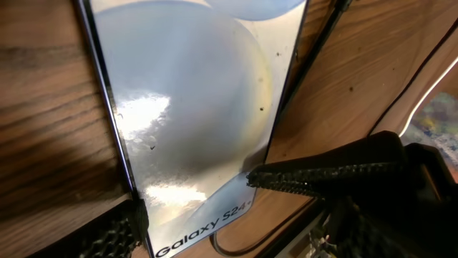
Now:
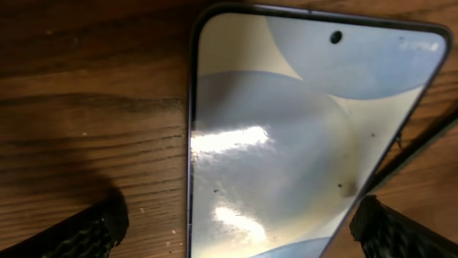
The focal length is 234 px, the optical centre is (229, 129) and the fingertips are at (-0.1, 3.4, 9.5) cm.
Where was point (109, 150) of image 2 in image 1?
[12, 128]
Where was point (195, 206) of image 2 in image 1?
[135, 171]
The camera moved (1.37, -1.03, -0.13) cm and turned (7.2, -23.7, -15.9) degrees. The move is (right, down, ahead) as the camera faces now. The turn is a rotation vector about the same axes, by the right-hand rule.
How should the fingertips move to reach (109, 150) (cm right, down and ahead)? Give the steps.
In image 1: (12, 128)
Lens distortion: small
Without the rotation = (12, 128) rotated by (-7.2, 23.7, 15.9) degrees = (150, 120)
Shift in x = 150 − 109 = 41 px
Pixels from centre = 150 − 229 = -79 px
Depth = (focal length × move right − pixels from centre × move ahead) / shift = (234 × 1.37 − (-79) × (-0.13)) / 41 = (320.58 − 10.27) / 41 = 310.31 / 41 = 7.6 cm
Right of the camera = (x − centre x) × depth / focal length = (109 − 229) × 7.6 / 234 = -3.9 cm
Down from the camera = (y − centre y) × depth / focal length = (150 − 129) × 7.6 / 234 = 0.7 cm
From the fingertips = (right, down, depth) − fingertips = (-3.9, 0.7, 7.6) − (-0.1, 3.4, 9.5) = (-3.8, -2.7, -1.9) cm
Would the fingertips close on that exact spot? no
